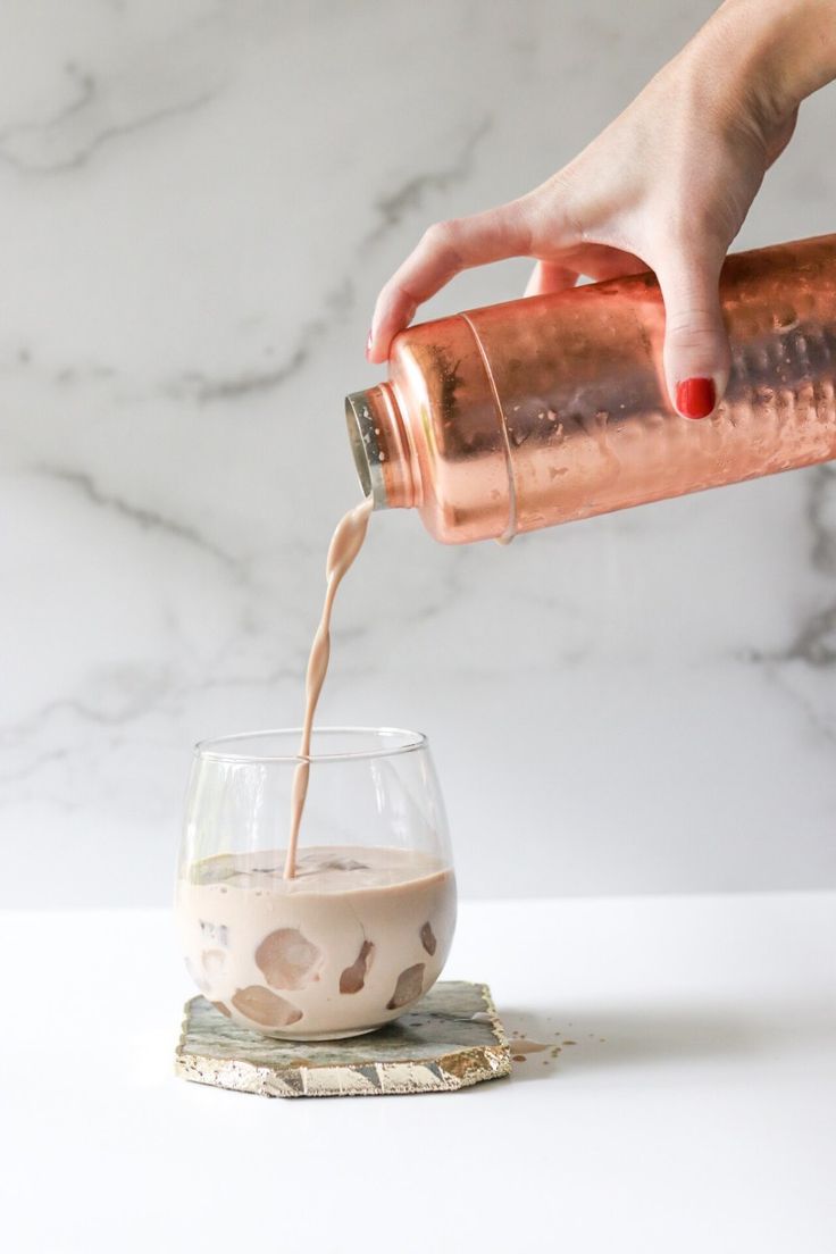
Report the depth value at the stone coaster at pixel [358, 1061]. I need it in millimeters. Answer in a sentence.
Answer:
That's 710mm.
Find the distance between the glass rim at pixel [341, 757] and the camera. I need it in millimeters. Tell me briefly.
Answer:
Approximately 731mm.
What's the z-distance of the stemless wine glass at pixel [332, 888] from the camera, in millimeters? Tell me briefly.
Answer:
Approximately 713mm.
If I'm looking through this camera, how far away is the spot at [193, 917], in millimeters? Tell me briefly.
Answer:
731mm from the camera.
